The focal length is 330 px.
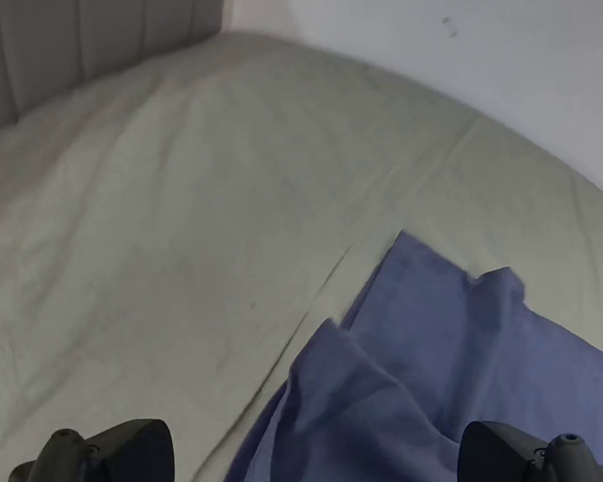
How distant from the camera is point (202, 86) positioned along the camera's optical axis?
48.9 cm

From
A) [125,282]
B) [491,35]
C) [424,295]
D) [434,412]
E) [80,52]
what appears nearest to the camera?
[434,412]

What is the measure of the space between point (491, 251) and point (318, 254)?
0.681 feet

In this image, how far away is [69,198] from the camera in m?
0.280

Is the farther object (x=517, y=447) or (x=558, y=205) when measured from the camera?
(x=558, y=205)

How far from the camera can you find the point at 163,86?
1.562ft

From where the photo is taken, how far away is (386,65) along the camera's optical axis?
753 mm

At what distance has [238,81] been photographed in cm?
52.0

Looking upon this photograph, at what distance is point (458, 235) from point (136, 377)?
1.108ft

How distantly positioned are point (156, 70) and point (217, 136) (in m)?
0.302

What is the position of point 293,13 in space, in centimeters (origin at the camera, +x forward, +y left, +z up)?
(75.0, 2.8, 61.6)

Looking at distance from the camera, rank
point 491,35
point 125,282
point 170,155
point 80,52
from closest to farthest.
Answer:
1. point 125,282
2. point 170,155
3. point 80,52
4. point 491,35

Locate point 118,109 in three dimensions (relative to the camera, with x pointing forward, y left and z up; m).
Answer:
(0.411, 0.268, 0.199)

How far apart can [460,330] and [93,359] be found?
0.948ft

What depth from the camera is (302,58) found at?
68.0 cm

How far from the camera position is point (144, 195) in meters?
0.297

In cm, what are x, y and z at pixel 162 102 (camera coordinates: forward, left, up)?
(43.4, 20.6, 20.9)

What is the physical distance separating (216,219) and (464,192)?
0.320 meters

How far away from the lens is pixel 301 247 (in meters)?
0.284

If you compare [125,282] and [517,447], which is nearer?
[517,447]

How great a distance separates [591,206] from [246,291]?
742 millimetres

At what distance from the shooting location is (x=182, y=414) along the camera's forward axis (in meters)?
0.176

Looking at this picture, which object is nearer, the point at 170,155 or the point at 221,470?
the point at 221,470
